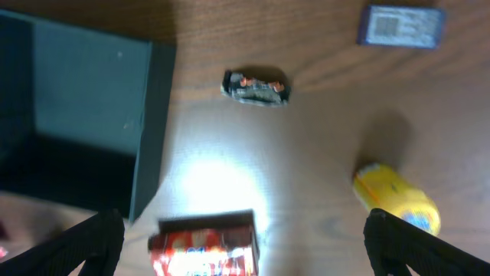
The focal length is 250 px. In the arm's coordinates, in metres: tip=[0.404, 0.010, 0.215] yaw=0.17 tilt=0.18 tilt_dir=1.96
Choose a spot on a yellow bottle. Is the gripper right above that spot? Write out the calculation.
Yellow bottle: at (383, 192)
Where the gripper would land: (250, 119)
Error right in the picture ≈ 0.144 m
Error up in the picture ≈ -0.065 m
Picture right, in the arm's axes = (cos(yaw), sin(yaw)) = (cos(0.17), sin(0.17)) = (0.986, 0.169)
Picture up, in the arm's axes = (-sin(yaw), cos(yaw)) = (-0.169, 0.986)
Move = error right * picture right + error up * picture up = 0.144 * (0.986, 0.169) + (-0.065) * (-0.169, 0.986) = (0.153, -0.040) m
Target = tip + move = (0.404, 0.010) + (0.153, -0.040) = (0.557, -0.030) m
Distance to move = sqrt(0.153^2 + (-0.040)^2) = 0.158 m
Lined up (within 0.02 m)? 0.158 >= 0.02, so no
